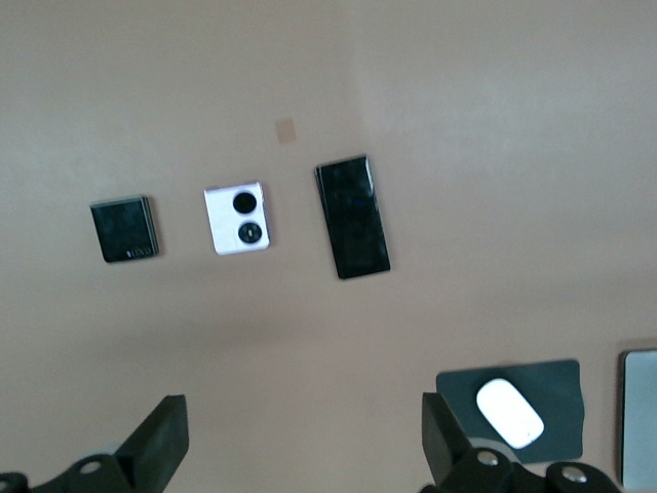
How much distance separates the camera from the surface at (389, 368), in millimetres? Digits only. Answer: 562
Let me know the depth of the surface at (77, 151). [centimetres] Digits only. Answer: 52.1
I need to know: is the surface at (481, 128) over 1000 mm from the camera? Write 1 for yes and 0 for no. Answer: 0
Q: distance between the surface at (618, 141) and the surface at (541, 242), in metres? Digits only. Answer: 0.160
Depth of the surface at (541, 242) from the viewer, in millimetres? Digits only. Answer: 533
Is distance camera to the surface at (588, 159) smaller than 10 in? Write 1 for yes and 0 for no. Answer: 0
